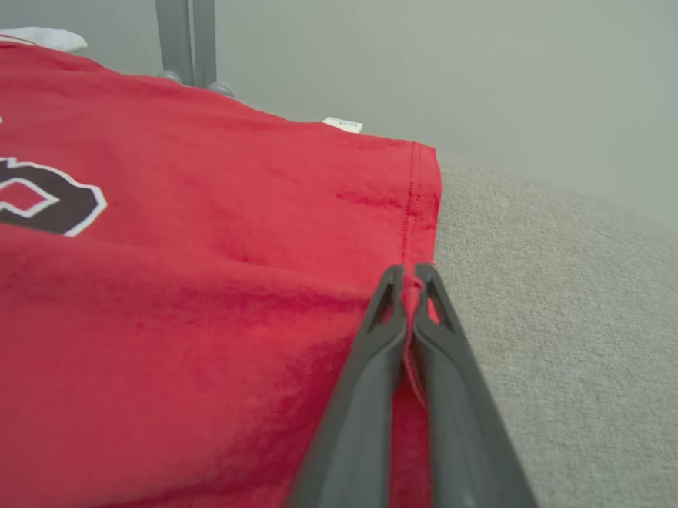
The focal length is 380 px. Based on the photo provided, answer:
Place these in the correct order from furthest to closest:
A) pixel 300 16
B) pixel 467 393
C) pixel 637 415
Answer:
pixel 300 16
pixel 637 415
pixel 467 393

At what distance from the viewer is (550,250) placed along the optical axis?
0.703 feet

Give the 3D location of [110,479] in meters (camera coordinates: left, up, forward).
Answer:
(0.051, -0.051, 0.092)

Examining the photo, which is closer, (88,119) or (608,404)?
(608,404)

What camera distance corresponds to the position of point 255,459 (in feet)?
0.316

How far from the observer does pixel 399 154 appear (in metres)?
0.238

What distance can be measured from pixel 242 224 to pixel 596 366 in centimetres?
16.9

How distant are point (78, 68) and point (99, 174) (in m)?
0.118

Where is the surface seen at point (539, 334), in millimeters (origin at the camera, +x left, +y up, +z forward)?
(-91, -37, 163)

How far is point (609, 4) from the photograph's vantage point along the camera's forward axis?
16.98 inches

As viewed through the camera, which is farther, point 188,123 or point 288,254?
point 188,123

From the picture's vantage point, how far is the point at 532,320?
6.63 inches

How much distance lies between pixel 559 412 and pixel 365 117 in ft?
1.738

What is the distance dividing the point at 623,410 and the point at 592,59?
0.534 meters

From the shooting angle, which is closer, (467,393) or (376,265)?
(467,393)

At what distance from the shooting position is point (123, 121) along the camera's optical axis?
0.691 feet

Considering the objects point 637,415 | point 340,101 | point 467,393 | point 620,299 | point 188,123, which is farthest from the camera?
point 340,101

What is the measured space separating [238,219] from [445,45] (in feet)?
1.538

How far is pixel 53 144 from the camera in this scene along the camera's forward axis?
0.183 metres

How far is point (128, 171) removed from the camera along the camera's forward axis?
0.587 feet

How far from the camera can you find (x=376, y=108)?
0.577 meters

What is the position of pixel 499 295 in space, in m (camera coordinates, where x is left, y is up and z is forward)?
(-0.078, -0.020, 0.176)

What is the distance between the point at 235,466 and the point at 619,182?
2.407 feet
